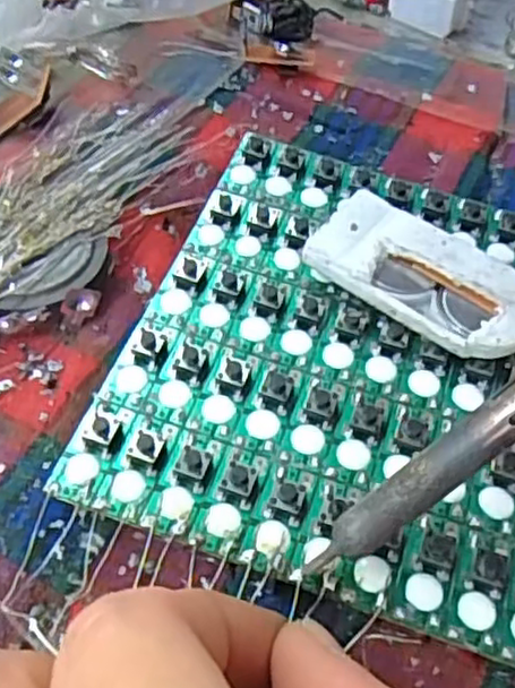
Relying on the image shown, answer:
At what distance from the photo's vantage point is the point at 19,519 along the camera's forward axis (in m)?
0.154

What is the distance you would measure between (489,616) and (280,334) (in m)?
0.070

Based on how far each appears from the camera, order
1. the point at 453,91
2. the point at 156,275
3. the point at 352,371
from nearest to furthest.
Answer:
1. the point at 352,371
2. the point at 156,275
3. the point at 453,91

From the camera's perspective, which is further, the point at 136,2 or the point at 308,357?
the point at 136,2

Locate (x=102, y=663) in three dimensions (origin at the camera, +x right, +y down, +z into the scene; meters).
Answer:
(-0.017, 0.035, 0.085)

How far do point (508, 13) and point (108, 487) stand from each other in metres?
0.237

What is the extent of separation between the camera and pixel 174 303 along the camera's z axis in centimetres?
17.2

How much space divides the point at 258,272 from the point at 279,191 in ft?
0.092

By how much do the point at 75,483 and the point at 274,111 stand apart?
0.138 metres

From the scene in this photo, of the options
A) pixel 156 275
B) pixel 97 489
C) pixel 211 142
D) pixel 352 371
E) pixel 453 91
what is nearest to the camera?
pixel 97 489

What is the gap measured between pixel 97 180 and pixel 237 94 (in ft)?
0.228

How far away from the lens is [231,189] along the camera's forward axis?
194 millimetres

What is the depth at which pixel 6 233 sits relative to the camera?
18.1 centimetres

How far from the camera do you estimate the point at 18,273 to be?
175 mm

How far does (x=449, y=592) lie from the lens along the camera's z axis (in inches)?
5.43

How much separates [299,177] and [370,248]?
37 millimetres

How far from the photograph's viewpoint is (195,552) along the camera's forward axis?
13.9 cm

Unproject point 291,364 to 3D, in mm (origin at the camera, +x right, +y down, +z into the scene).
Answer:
(7, 4, 165)

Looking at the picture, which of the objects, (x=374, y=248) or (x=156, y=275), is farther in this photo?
(x=156, y=275)

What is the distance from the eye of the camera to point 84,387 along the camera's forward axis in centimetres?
17.2

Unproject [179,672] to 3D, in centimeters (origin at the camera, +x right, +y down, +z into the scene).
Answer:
(-0.8, 3.5, 8.1)

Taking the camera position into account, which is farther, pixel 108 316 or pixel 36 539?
pixel 108 316

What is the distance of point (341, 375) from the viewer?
0.164 m
